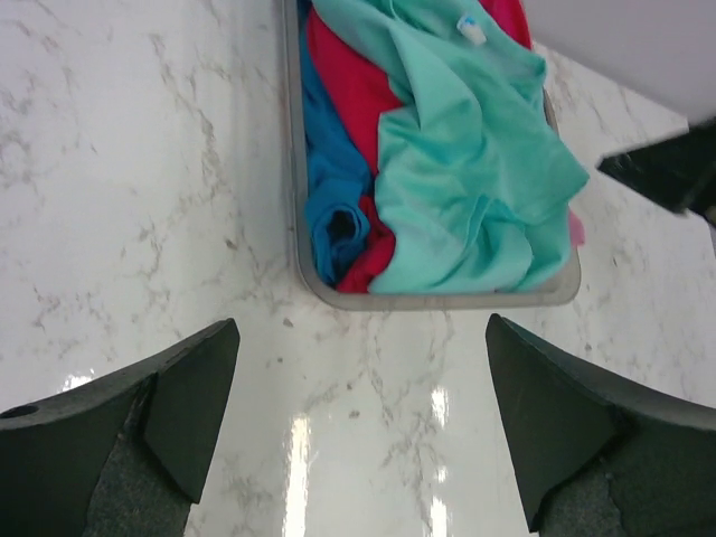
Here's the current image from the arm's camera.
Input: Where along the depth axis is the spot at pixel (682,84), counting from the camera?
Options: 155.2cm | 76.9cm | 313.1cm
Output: 76.9cm
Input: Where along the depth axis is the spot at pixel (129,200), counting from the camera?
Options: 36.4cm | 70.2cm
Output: 36.4cm
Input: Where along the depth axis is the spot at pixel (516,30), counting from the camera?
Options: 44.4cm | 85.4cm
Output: 44.4cm
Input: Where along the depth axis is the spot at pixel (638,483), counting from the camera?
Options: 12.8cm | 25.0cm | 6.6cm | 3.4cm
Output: 6.6cm
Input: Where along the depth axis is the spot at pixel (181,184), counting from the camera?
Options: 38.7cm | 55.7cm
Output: 38.7cm
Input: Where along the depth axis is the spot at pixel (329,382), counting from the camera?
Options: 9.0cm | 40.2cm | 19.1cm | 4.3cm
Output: 40.2cm
